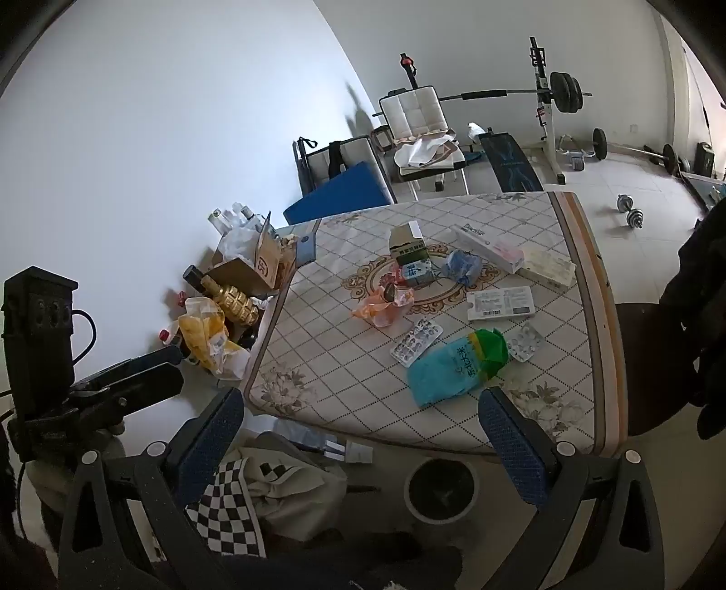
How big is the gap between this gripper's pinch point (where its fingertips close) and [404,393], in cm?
43.3

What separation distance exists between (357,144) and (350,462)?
150.3 cm

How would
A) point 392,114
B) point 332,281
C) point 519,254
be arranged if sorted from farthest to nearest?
point 392,114 → point 332,281 → point 519,254

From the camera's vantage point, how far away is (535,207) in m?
0.63

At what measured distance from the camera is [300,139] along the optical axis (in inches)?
49.27

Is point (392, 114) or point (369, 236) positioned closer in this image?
point (369, 236)

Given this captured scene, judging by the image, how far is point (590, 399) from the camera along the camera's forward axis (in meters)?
0.35

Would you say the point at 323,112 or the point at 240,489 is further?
the point at 323,112

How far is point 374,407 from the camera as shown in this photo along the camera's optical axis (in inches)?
21.33

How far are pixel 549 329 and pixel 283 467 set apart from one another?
2.751 ft

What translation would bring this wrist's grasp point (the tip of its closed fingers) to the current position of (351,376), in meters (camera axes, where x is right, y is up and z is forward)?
(-0.017, -0.115, 0.475)

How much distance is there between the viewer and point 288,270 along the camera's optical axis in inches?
35.95

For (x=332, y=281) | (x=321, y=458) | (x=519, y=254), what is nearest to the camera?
(x=519, y=254)

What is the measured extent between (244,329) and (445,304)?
595 mm

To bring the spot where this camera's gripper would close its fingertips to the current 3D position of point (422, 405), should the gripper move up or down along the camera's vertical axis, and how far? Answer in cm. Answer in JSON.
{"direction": "down", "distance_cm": 15.0}

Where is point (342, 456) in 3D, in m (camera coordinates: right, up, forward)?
(-0.076, -0.690, 1.171)

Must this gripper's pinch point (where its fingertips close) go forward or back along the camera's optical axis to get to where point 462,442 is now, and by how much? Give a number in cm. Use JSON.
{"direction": "forward", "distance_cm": 30.3}

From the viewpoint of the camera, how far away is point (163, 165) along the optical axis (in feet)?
2.34

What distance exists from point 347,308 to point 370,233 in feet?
0.90

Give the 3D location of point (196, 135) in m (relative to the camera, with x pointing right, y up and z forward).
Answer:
(-0.627, 0.666, 0.800)

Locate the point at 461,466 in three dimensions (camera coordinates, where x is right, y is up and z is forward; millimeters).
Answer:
(351, -544, 807)

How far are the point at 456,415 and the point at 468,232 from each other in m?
0.47

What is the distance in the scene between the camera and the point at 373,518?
37.87 inches

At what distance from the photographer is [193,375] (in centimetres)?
85.5

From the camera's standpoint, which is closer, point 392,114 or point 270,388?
point 270,388

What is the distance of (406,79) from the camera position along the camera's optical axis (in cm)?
161.5

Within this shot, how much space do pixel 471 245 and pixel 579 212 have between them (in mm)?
346
